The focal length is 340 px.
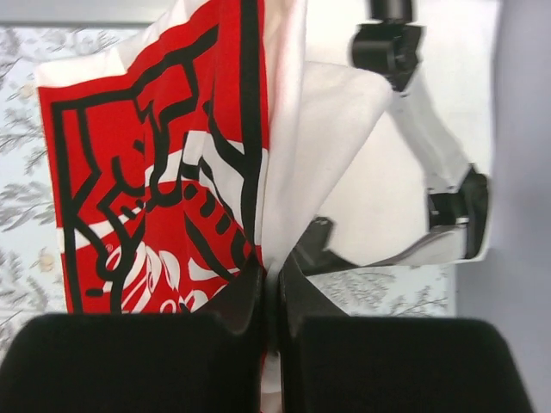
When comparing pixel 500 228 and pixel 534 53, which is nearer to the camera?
pixel 534 53

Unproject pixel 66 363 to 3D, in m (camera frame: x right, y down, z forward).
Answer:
(-0.019, 0.014, 0.031)

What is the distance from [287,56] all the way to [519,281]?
0.268 metres

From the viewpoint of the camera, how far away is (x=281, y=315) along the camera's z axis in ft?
0.250

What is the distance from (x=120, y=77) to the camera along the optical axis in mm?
237

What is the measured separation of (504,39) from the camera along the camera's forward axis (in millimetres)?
274

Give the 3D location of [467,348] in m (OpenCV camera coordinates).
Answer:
(0.018, 0.013, 0.032)

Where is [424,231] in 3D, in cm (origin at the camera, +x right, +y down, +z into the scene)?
(12.1, 1.7, 27.5)

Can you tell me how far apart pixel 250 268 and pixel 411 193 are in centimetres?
19.9

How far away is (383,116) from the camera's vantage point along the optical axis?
10.53 inches

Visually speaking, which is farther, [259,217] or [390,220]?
[390,220]

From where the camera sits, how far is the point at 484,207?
28.4 cm

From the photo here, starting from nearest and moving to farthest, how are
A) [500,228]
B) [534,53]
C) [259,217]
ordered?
[259,217], [534,53], [500,228]

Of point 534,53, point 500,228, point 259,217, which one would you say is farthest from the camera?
point 500,228

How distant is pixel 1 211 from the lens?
10.43 inches

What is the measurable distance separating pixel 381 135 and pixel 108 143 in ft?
0.673

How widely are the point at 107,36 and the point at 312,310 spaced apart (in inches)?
11.23

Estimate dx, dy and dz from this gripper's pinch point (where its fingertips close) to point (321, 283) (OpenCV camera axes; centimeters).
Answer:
(4.1, 4.5, 14.5)

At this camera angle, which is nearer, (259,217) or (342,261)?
(259,217)

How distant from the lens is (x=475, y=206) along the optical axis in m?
0.281

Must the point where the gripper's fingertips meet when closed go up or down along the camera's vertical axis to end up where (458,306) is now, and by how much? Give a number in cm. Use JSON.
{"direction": "down", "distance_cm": 7.0}

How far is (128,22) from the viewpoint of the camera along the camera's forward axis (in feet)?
0.879

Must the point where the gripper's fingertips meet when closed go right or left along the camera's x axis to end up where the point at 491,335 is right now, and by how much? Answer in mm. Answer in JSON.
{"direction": "right", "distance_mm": 23}

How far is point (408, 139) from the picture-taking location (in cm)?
27.0

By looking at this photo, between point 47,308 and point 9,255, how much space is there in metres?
0.052

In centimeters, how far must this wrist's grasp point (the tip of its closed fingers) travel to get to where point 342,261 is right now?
13.0
